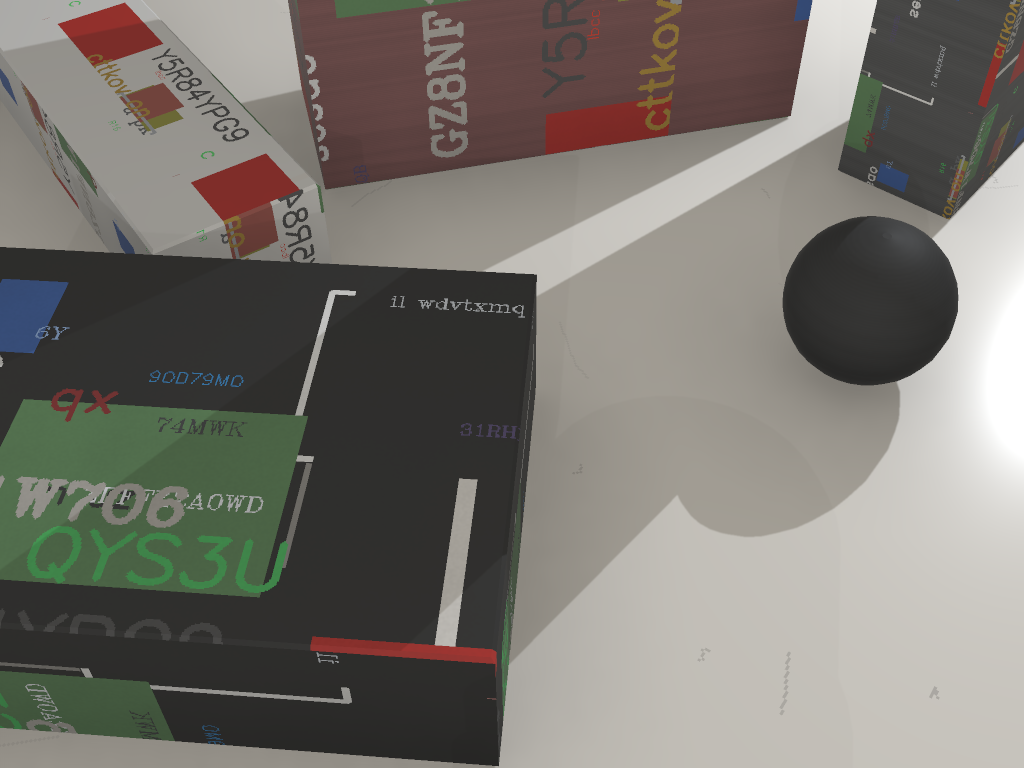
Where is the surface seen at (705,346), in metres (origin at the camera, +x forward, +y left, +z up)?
(0.327, -0.052, 0.010)

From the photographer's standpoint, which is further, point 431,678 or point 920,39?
point 920,39

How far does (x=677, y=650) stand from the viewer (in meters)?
0.26

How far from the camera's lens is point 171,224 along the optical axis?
0.31 meters

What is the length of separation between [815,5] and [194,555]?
0.33m

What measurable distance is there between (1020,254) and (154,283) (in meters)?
0.24

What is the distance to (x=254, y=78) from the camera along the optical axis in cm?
41.8

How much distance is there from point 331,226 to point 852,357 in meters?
0.16

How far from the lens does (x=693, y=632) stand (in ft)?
0.88

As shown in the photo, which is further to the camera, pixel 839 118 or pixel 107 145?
pixel 839 118

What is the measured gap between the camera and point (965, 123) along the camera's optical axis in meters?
0.34

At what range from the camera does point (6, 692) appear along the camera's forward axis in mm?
240

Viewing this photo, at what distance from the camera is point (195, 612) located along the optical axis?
222 millimetres

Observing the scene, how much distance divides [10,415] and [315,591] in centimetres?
8.2

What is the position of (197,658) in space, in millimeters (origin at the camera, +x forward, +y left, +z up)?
(223, 58, -51)

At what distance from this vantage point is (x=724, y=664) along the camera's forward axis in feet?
0.86

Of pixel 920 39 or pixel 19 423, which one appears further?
pixel 920 39

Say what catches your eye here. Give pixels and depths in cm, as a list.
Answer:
- ball (870, 300): 28.7 cm
